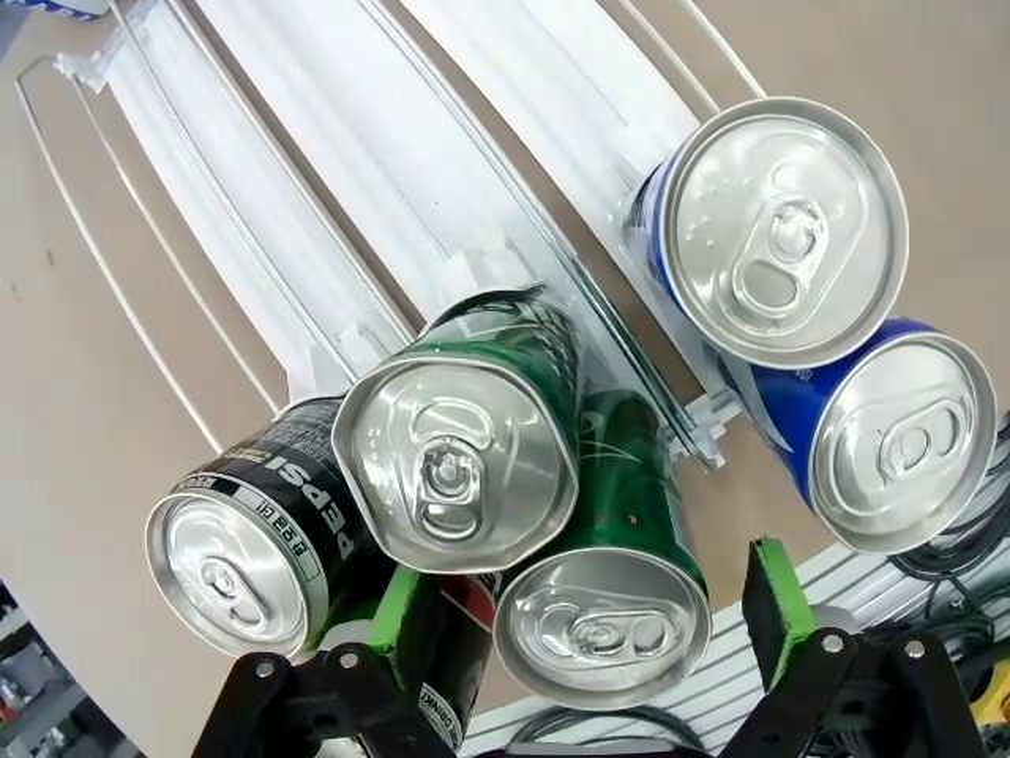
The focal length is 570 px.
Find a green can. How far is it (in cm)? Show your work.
Location: (458, 435)
Edges: (412, 344), (552, 537)
Apparent size = √((552 - 412)² + (537 - 344)²) = 238 px
True size ≈ 4.9 cm
Depth = focal length · true size / apparent size = 570 · 4.9 / 238 = 11.7 cm
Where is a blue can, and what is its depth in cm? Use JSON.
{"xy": [881, 433], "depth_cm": 10.1}
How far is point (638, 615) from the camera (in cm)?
11.9
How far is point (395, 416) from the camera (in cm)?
11.6
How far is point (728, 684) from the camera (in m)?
0.458
